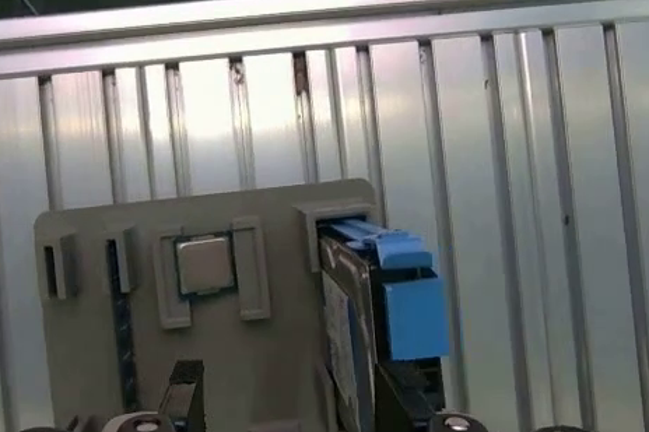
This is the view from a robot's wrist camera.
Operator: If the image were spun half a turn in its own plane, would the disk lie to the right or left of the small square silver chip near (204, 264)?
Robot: Left
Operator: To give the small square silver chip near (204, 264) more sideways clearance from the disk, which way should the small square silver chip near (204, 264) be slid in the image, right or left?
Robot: Left
